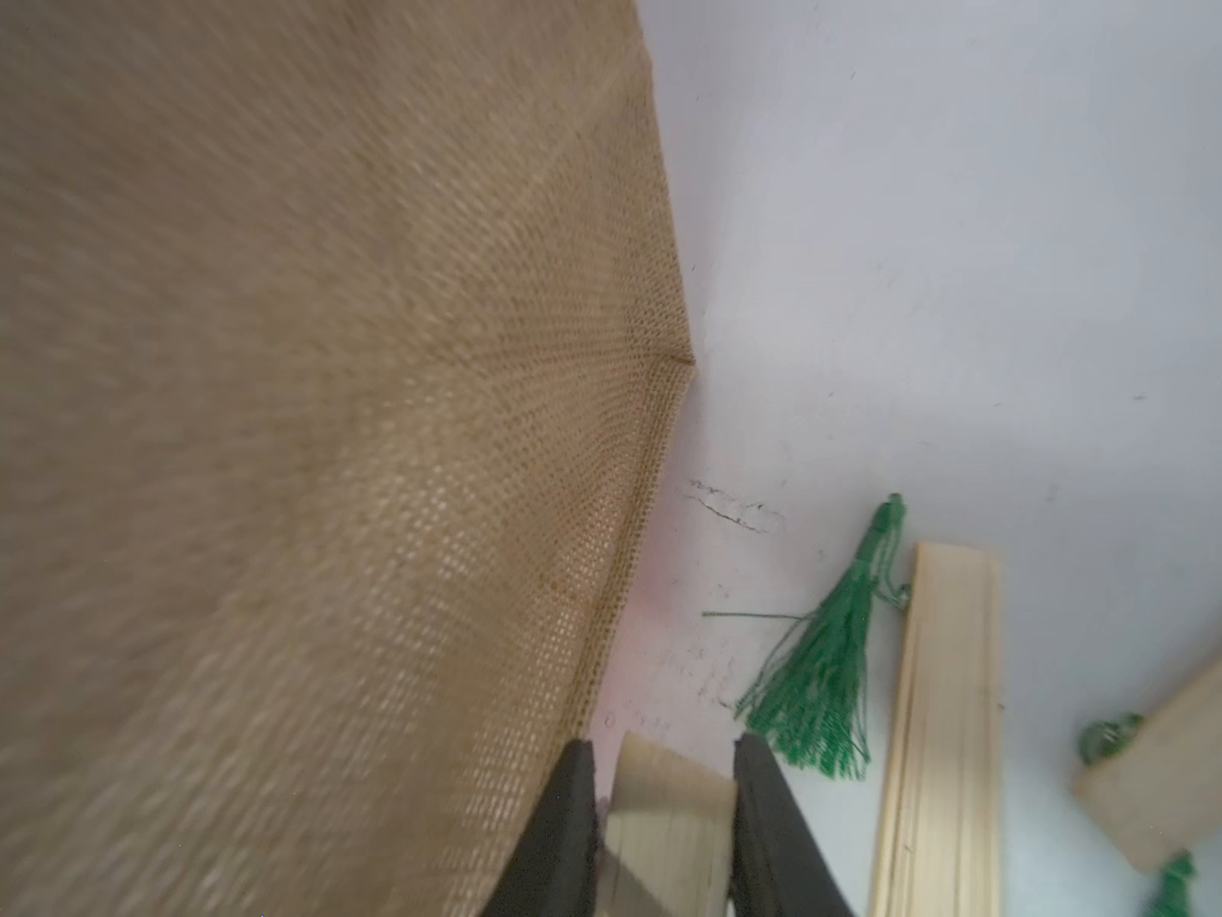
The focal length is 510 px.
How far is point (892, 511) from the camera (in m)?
0.18
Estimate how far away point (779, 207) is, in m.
0.23
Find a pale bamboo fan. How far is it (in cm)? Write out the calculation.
Pixel: (666, 810)
Endpoints: (604, 824), (733, 835)
Span in the image = sqrt((733 - 604)**2 + (835 - 824)**2) = 129 px
True span ~ 1.7 cm
Depth = focal length * true span / span in the image = 510 * 1.7 / 129 = 6.7 cm
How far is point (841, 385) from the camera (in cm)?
20.0
